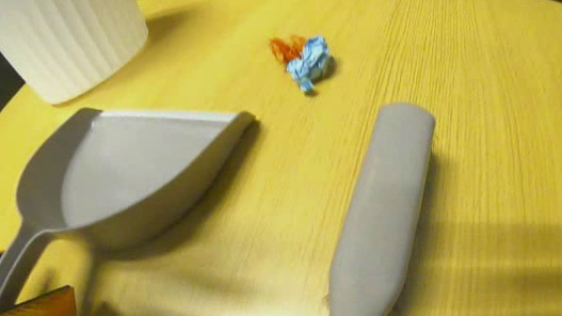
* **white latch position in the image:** Not found.
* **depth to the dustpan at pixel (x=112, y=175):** 11.5 inches.
